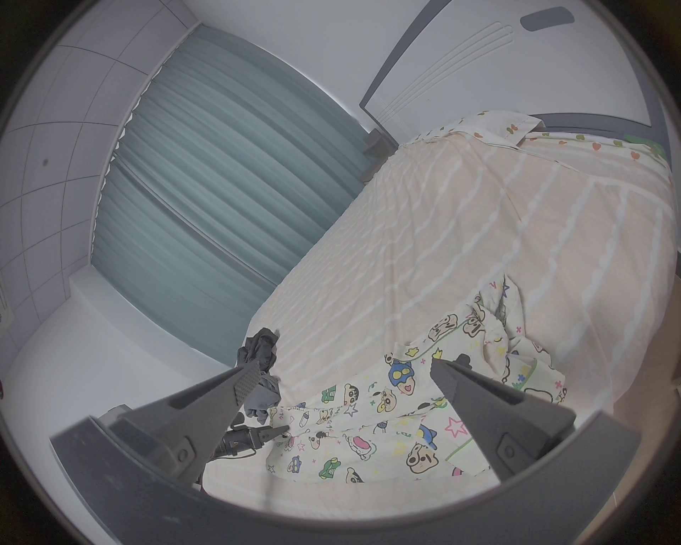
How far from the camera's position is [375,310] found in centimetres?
42.0

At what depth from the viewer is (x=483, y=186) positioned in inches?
12.01

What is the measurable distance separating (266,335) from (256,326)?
596 mm

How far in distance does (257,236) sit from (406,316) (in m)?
1.645

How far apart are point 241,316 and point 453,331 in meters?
2.224

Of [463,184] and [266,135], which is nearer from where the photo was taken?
[463,184]

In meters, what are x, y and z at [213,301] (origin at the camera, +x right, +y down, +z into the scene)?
(-1.434, 0.316, 1.831)

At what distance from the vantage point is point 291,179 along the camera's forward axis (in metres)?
1.473

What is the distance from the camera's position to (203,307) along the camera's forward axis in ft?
6.038

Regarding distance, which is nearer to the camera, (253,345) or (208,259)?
(253,345)

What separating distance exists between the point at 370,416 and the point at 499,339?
0.210m

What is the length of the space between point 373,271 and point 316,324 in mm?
262

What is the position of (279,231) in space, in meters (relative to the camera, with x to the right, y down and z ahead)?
(-0.566, -0.388, 1.662)

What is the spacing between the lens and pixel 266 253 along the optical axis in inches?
68.05

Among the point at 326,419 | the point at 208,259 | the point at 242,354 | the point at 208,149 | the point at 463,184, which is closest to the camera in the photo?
the point at 326,419

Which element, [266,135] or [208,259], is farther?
[208,259]

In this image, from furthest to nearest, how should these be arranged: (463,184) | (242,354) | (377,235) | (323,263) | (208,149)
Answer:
(208,149)
(323,263)
(242,354)
(377,235)
(463,184)

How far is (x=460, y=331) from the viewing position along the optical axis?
20.4cm

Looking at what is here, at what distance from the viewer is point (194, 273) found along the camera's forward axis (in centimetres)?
166.5

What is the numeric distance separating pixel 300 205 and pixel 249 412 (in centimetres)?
154.1

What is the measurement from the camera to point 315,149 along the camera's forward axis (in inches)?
55.05

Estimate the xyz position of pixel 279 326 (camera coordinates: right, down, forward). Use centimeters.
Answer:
(-31.0, 27.7, 90.4)

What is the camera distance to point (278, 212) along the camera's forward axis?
62.21 inches
